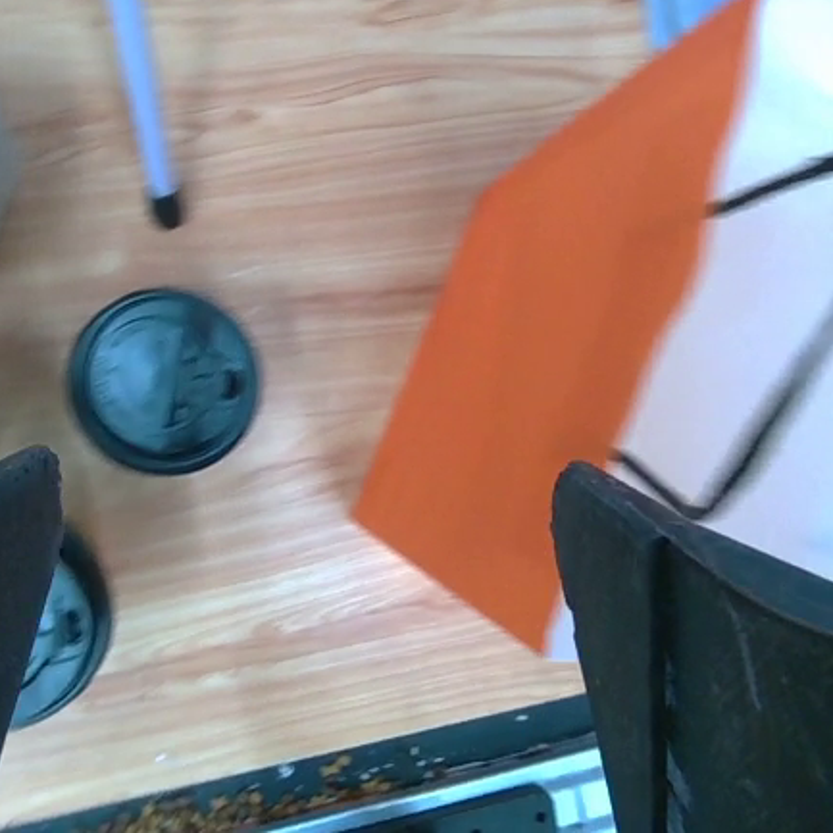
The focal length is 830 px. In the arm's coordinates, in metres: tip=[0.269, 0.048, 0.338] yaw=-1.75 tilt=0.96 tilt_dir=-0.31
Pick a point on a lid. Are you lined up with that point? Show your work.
Lid: pixel (160, 370)
Going straight down, the gripper lands at: (233, 443)
Gap right in the image: about -0.035 m
Gap up in the image: about 0.036 m
Image right, in the arm's axes = (cos(yaw), sin(yaw)) = (cos(-1.75), sin(-1.75)) = (-0.178, -0.984)
Image up, in the arm's axes = (-sin(yaw), cos(yaw)) = (0.984, -0.178)
Move = gap right * image right + gap up * image up = -0.035 * (-0.178, -0.984) + 0.036 * (0.984, -0.178) = (0.042, 0.028) m
New position = tip + move = (0.269, 0.048) + (0.042, 0.028) = (0.311, 0.076) m
Distance to move = sqrt(0.042^2 + 0.028^2) = 0.050 m
Lined up (within 0.02 m)? 0.050 >= 0.02, so no
